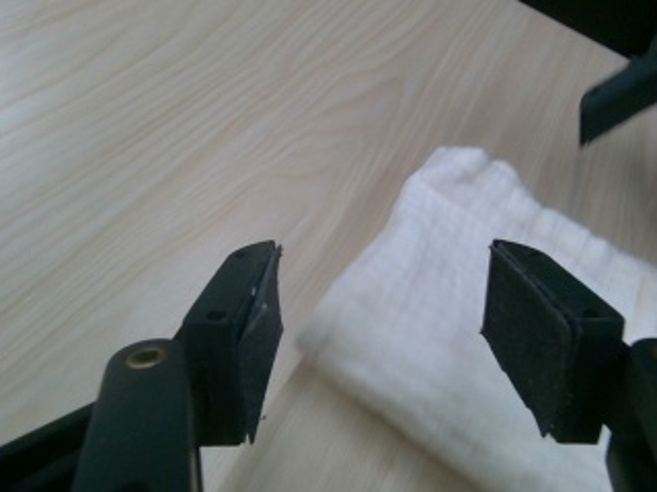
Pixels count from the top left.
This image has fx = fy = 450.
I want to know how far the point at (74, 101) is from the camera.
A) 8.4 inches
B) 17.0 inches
A)
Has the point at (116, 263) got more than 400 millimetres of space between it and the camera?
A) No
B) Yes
A)
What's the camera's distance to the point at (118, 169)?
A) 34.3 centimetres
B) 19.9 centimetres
B)
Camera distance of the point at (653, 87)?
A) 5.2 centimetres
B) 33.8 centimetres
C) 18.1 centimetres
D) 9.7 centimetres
C)
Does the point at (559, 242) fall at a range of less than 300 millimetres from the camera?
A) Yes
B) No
A)
